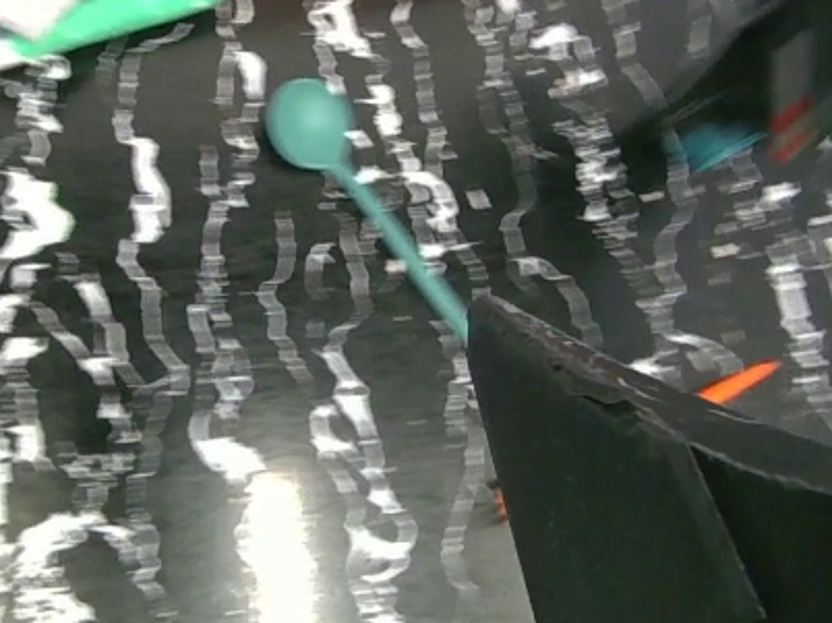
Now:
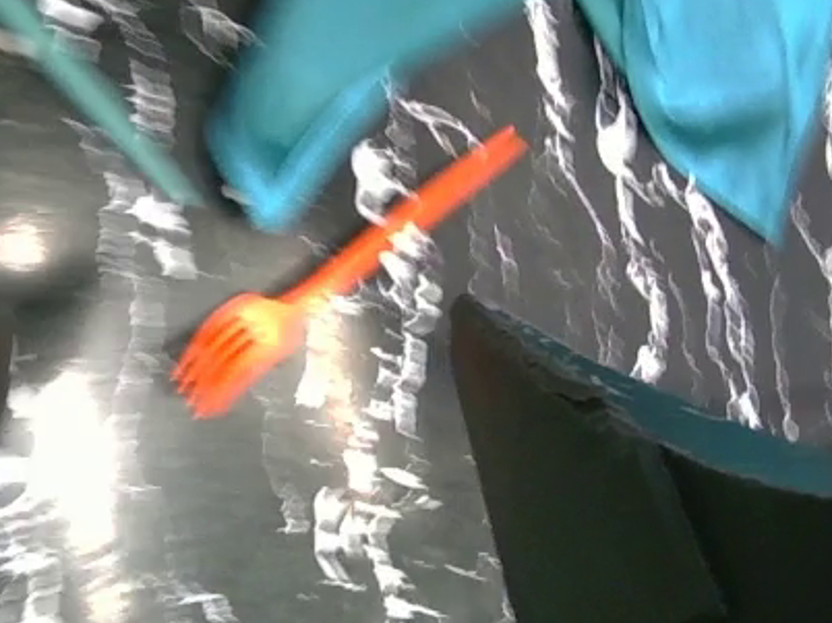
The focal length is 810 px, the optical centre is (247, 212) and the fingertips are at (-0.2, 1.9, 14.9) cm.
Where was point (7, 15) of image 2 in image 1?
[394, 246]
